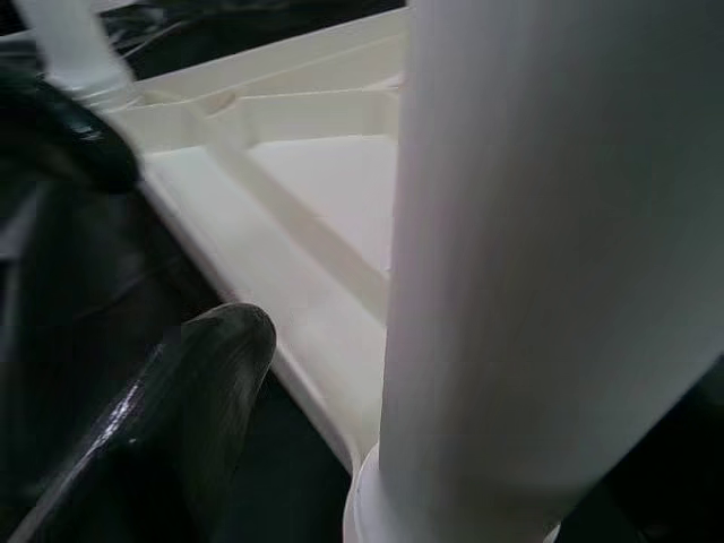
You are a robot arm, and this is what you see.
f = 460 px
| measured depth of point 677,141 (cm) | 4.4 |
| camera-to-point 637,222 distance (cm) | 4.9 |
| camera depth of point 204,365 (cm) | 6.8 |
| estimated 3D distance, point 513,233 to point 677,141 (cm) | 1.8 |
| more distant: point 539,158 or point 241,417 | point 241,417 |
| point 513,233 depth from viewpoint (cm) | 5.5 |
